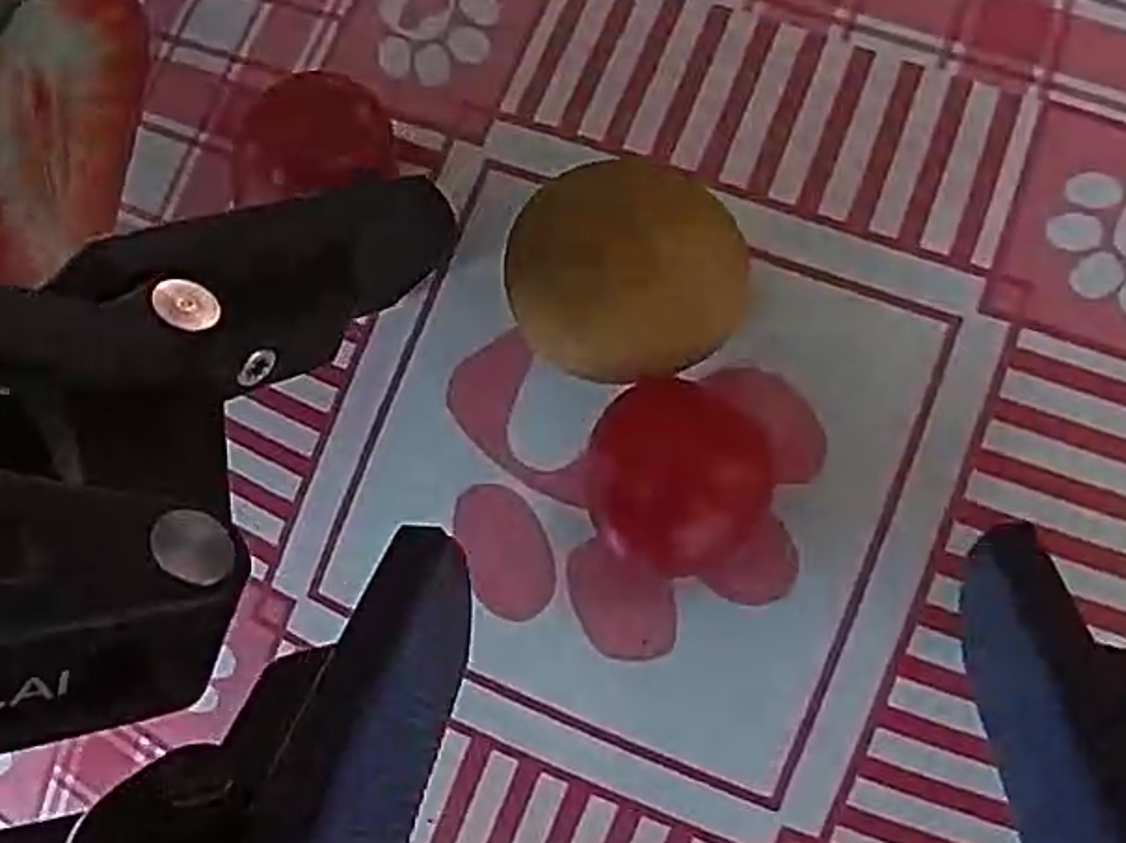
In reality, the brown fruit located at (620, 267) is 2.6 cm wide.
